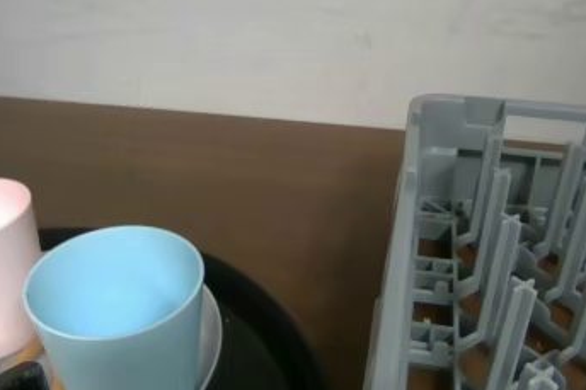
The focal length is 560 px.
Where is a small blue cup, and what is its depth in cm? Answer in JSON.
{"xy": [114, 286], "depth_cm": 27.8}
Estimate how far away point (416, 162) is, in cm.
32.5
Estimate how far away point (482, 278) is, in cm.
35.7
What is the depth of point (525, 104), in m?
0.413
